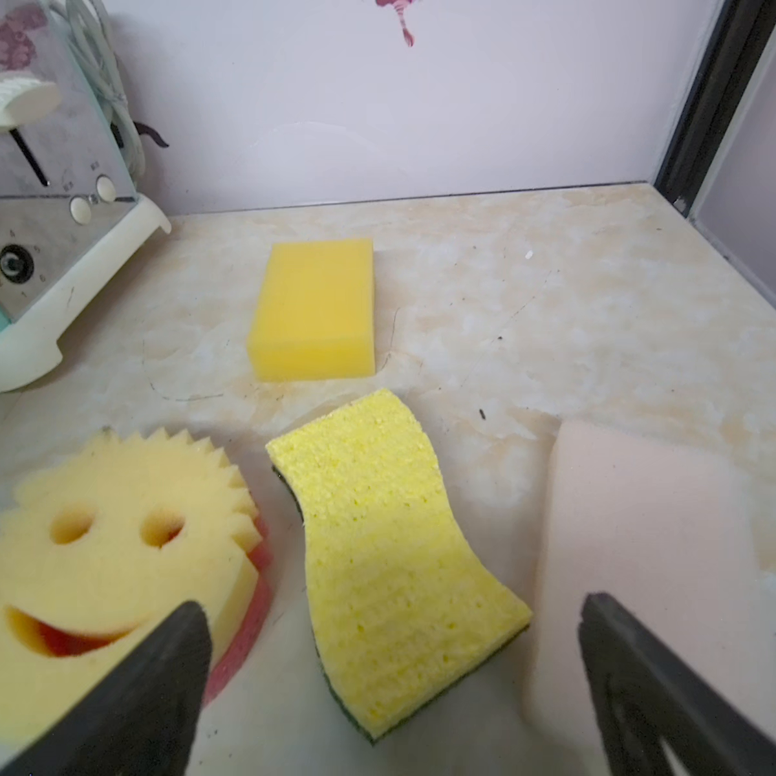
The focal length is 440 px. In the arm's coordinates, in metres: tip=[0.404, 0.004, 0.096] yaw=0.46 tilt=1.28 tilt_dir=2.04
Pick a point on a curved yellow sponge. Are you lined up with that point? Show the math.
Curved yellow sponge: at (378, 536)
Where the gripper would land if lowered straight down: (402, 699)
Offset right in the image ≈ -0.010 m
Offset up in the image ≈ 0.050 m
Image right, in the arm's axes = (cos(yaw), sin(yaw)) = (cos(0.46), sin(0.46)) = (0.896, 0.444)
Image up, in the arm's axes = (-sin(yaw), cos(yaw)) = (-0.444, 0.896)
Move = offset right * image right + offset up * image up = -0.010 * (0.896, 0.444) + 0.050 * (-0.444, 0.896) = (-0.031, 0.040) m
Goal = tip + move = (0.404, 0.004) + (-0.031, 0.040) = (0.373, 0.044) m
Length of the move = sqrt((-0.031)^2 + 0.040^2) = 0.051 m
Lined up (within 0.02 m)? 0.051 >= 0.02, so no
